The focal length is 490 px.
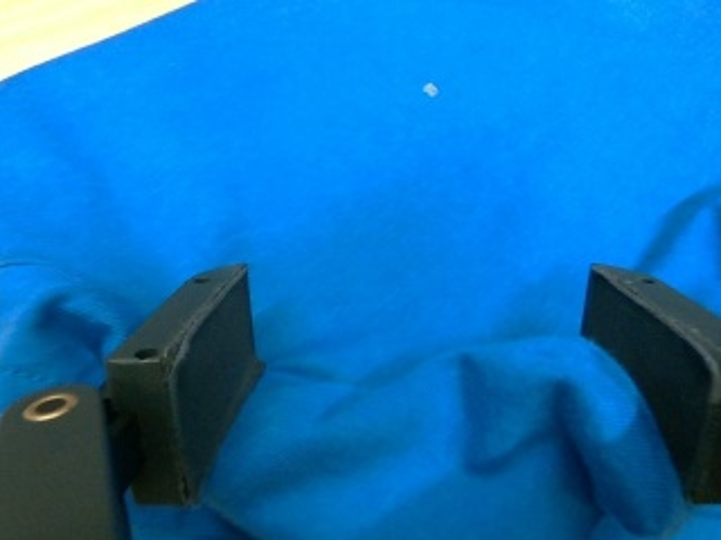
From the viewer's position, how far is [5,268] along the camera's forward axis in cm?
9.2

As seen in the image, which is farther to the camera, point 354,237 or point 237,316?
point 354,237

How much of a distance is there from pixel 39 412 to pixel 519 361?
74mm

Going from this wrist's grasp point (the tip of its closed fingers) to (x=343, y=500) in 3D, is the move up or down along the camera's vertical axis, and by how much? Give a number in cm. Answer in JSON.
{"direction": "down", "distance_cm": 3.1}

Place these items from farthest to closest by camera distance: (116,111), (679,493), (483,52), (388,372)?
(483,52) → (116,111) → (388,372) → (679,493)

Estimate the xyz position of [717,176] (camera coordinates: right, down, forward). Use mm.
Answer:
(96, -25, 129)

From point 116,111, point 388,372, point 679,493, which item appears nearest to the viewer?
point 679,493

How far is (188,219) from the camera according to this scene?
4.16 inches

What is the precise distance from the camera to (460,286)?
0.340 ft

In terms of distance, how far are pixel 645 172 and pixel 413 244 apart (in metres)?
0.07

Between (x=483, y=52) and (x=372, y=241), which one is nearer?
(x=372, y=241)

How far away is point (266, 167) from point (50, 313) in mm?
53

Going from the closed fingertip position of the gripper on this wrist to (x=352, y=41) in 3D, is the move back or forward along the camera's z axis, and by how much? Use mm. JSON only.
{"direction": "forward", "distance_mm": 24}

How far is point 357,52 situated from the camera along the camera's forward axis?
0.14 m

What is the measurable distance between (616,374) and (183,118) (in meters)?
0.11

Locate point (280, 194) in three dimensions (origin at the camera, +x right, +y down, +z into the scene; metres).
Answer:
(-0.018, -0.017, 0.111)

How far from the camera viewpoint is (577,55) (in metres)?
0.15

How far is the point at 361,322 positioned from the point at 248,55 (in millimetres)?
81

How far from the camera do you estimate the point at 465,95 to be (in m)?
0.13

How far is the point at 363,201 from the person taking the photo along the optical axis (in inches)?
4.41

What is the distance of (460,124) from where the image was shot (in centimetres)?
12.7

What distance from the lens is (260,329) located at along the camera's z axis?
0.10 m

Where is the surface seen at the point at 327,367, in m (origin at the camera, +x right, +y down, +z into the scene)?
(-0.006, 0.019, 0.095)

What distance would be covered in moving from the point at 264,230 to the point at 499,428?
0.201 ft

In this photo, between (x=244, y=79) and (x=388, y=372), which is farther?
(x=244, y=79)

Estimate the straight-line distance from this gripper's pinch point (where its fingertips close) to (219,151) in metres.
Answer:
0.06

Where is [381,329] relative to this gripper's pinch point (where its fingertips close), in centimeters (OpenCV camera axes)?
(-0.8, 0.4, -1.5)
